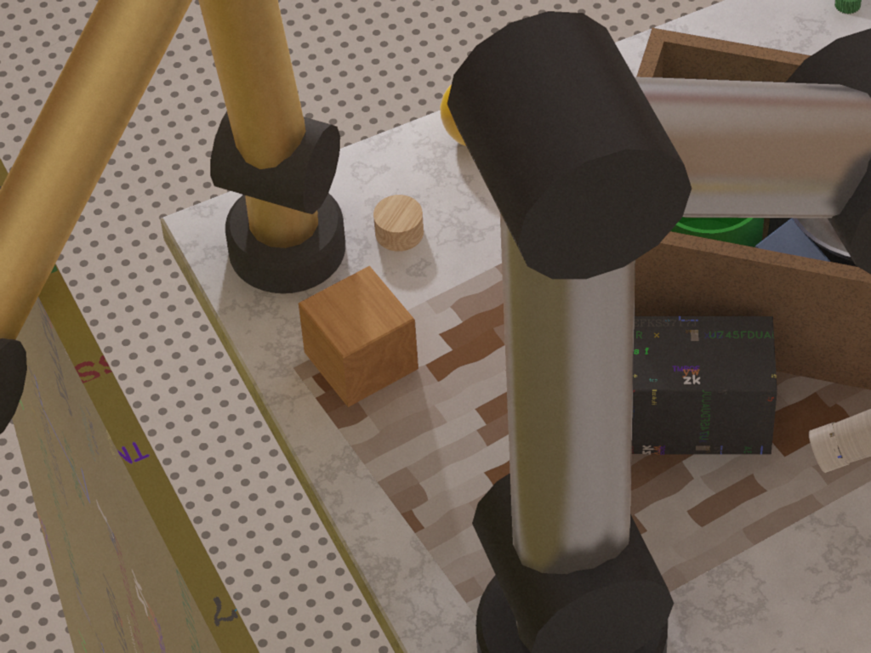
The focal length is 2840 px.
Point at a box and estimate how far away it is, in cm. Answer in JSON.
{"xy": [703, 385], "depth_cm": 195.4}
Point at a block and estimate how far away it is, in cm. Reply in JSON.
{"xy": [359, 336], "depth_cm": 201.2}
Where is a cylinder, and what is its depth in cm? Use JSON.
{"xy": [398, 223], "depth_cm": 212.5}
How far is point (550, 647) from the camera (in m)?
1.800
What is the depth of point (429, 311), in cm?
210.0
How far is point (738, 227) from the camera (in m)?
2.026
